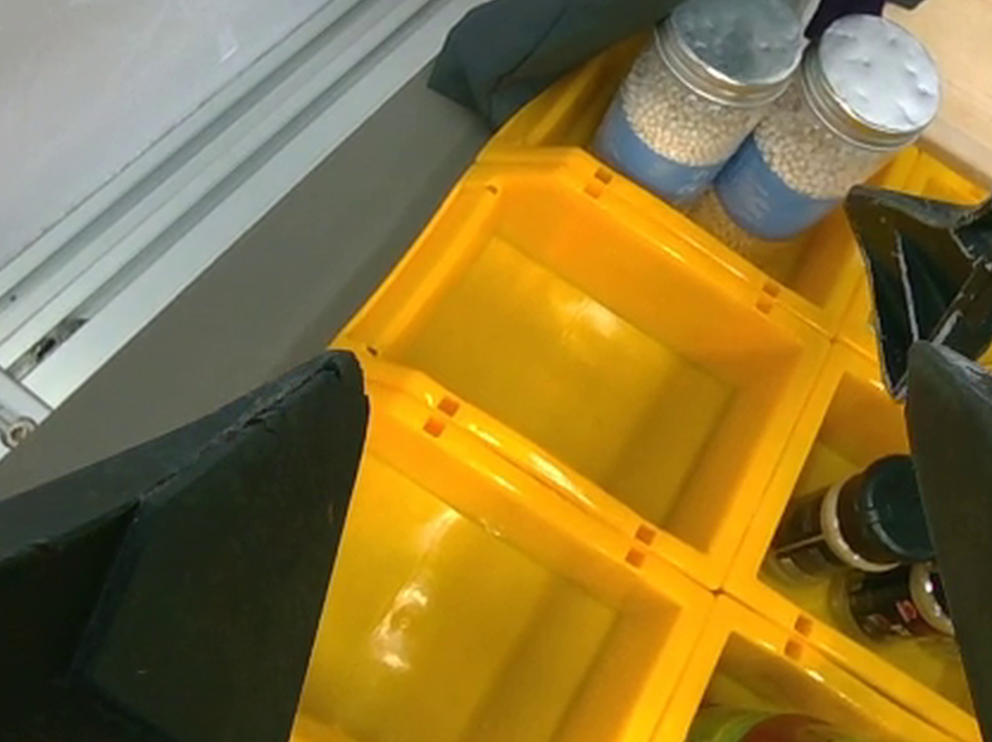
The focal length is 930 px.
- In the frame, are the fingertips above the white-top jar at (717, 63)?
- No.
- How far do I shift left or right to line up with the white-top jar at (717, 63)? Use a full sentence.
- Lining my fingers up with the white-top jar at (717, 63) takes a sideways move of 3.1 cm right.
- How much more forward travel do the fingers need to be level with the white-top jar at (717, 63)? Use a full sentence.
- For the fingertips to be even with the white-top jar at (717, 63), the arm must advance 19.7 cm.
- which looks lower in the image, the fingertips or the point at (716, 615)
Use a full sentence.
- The point at (716, 615) is lower in the image.
